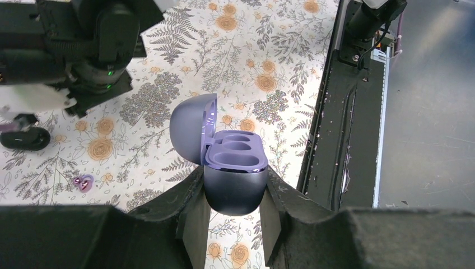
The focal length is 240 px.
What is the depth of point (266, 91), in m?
0.481
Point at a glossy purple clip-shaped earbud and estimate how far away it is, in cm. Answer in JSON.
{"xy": [83, 181], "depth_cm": 37.7}
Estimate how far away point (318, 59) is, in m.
0.527
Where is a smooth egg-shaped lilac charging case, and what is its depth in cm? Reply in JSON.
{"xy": [226, 151], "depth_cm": 10.7}
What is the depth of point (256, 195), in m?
0.100
